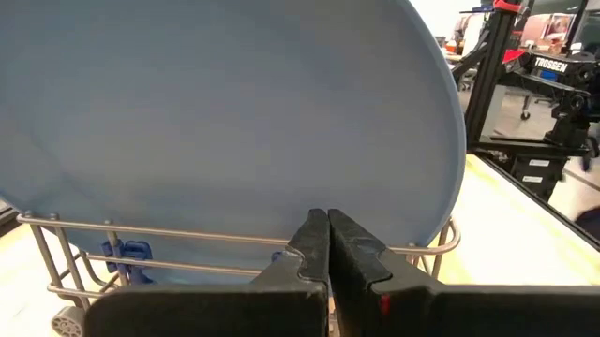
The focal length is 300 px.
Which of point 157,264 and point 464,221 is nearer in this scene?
point 157,264

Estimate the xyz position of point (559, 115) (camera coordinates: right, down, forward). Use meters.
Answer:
(0.651, -0.142, 0.760)

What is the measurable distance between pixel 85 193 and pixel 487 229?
1.495 ft

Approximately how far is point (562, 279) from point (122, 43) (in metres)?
0.450

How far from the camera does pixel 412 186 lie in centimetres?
13.6

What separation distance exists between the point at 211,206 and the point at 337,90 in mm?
97

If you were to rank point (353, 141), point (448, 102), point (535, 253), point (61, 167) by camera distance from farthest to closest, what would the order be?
point (535, 253) > point (61, 167) > point (353, 141) > point (448, 102)

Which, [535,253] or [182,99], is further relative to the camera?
[535,253]

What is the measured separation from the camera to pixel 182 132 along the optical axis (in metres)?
0.149

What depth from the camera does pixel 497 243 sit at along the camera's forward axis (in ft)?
1.265

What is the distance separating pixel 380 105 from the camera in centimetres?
11.9

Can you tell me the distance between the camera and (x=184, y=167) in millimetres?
160

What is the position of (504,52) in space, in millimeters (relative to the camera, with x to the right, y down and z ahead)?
(447, -263, 664)

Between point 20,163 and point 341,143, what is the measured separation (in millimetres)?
168

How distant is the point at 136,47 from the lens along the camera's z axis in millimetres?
126

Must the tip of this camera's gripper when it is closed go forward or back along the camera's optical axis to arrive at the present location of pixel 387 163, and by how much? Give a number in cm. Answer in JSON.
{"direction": "forward", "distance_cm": 2.5}

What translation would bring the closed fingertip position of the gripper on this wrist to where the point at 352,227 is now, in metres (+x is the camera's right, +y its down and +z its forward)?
(0.004, -0.003, -0.024)

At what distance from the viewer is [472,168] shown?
0.630 m

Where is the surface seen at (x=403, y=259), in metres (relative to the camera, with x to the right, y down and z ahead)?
(0.023, 0.020, 0.067)

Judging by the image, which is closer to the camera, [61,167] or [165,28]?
[165,28]

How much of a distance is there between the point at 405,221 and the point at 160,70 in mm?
131

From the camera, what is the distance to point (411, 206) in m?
0.141

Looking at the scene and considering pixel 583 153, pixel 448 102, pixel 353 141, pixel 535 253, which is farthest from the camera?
pixel 583 153

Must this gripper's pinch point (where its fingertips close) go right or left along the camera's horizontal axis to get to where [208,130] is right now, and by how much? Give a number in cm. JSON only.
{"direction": "left", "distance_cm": 5.5}

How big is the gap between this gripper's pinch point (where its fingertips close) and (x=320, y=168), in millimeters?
42

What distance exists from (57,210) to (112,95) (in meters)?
0.085

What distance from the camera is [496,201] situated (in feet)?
1.621
